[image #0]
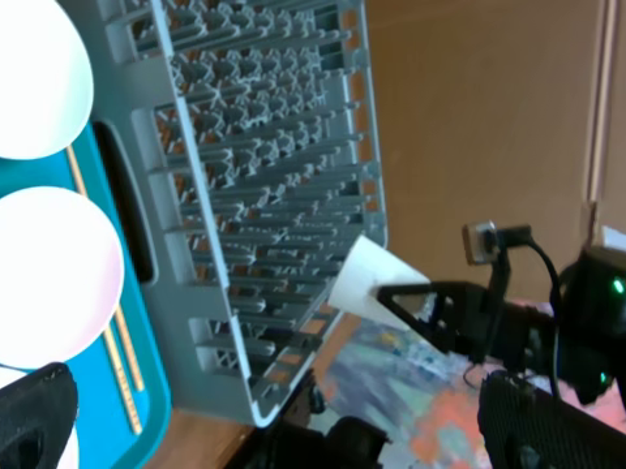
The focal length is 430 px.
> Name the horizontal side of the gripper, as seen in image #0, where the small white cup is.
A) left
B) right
A
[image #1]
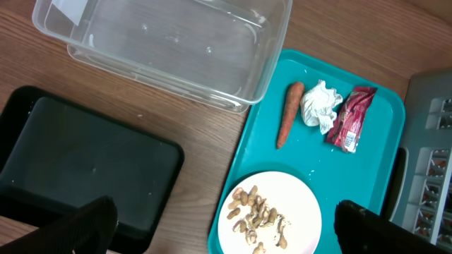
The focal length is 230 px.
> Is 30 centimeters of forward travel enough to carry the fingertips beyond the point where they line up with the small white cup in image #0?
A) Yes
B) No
A
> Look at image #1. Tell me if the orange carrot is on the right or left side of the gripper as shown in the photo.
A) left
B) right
B
